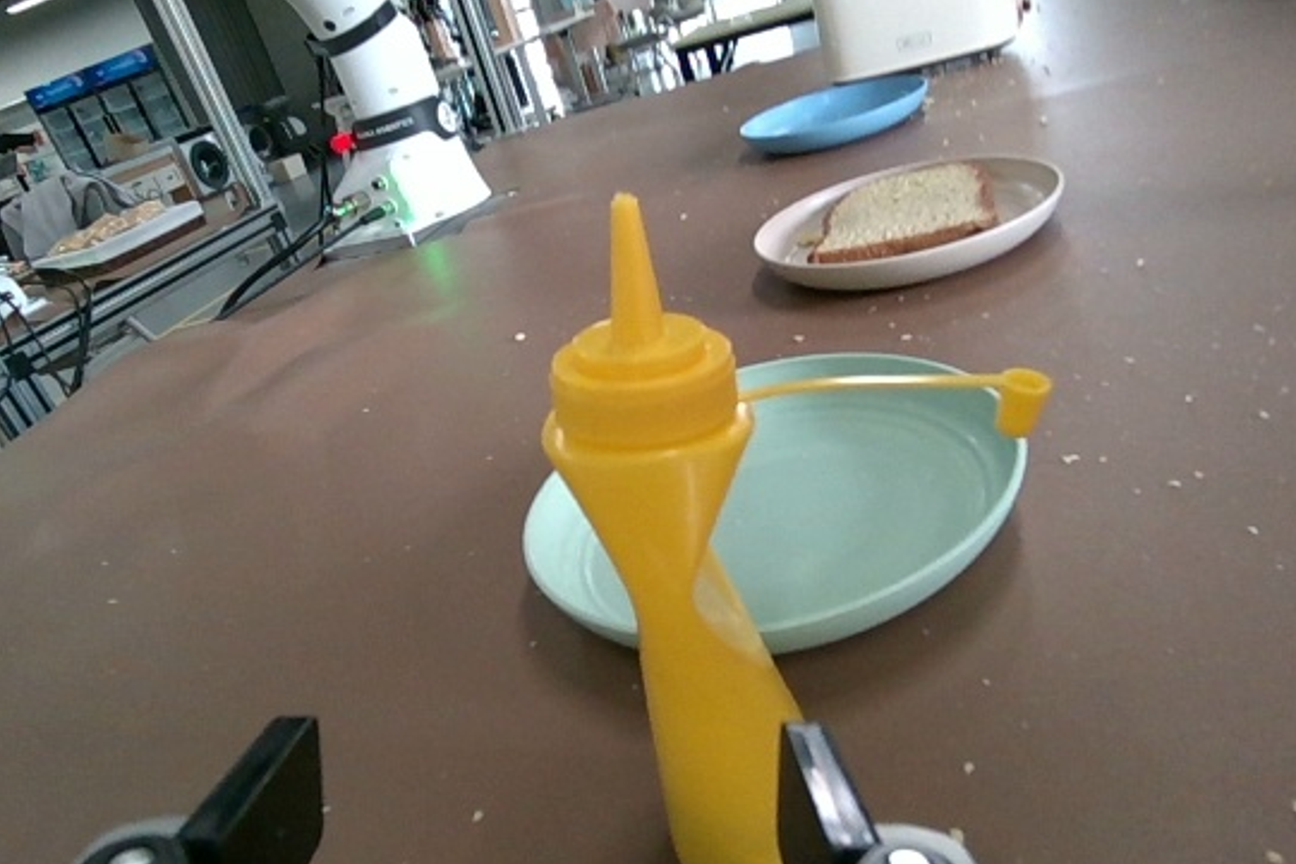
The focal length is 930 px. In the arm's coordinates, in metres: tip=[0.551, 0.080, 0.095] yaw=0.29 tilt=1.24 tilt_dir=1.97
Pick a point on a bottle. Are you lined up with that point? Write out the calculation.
Bottle: at (674, 604)
Where the gripper would land if lowered straight down: below the image
Gap right in the image ≈ 0.024 m
Gap up in the image ≈ 0.034 m
Image right, in the arm's axes = (cos(yaw), sin(yaw)) = (cos(0.29), sin(0.29)) = (0.958, 0.286)
Image up, in the arm's axes = (-sin(yaw), cos(yaw)) = (-0.286, 0.958)
Move = gap right * image right + gap up * image up = 0.024 * (0.958, 0.286) + 0.034 * (-0.286, 0.958) = (0.013, 0.039) m
New position = tip + move = (0.551, 0.080) + (0.013, 0.039) = (0.564, 0.119) m
Distance to move = sqrt(0.013^2 + 0.039^2) = 0.041 m
Lined up (within 0.02 m)? 0.041 >= 0.02, so no
